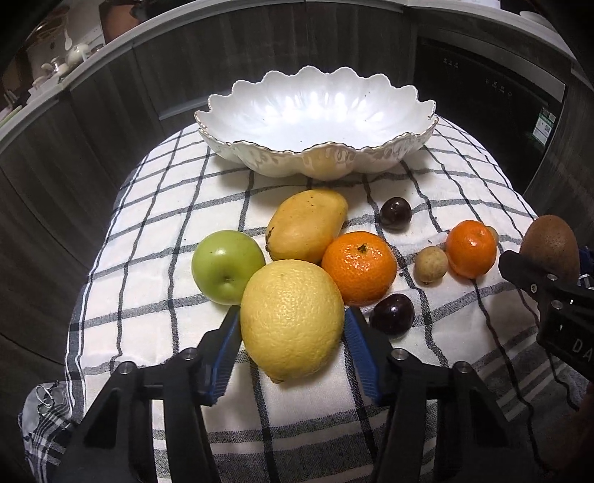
Q1. Which of the spot at pixel (260, 388) or the spot at pixel (472, 206) is the shorter distance from the camera?
A1. the spot at pixel (260, 388)

Q2. the depth at the spot at pixel (106, 276), in millimeters?
A2. approximately 176 mm

Q3. Would you say the spot at pixel (425, 256) or the spot at pixel (408, 211) is farther from the camera?
A3. the spot at pixel (408, 211)

Q4. Could you tell me how far apart the spot at pixel (338, 204) and the spot at pixel (260, 388) really are, in millimeters?
A4. approximately 137 mm

Q5. What's the camera's distance to the spot at pixel (151, 328), in millimeters?
A5. approximately 145 mm

Q6. Tell me the distance between the camera and the spot at pixel (338, 204). [millimeters]
A6. approximately 166 mm

Q7. distance the spot at pixel (472, 206) and the spot at pixel (425, 256)
[millimeters]
A7. approximately 125 mm

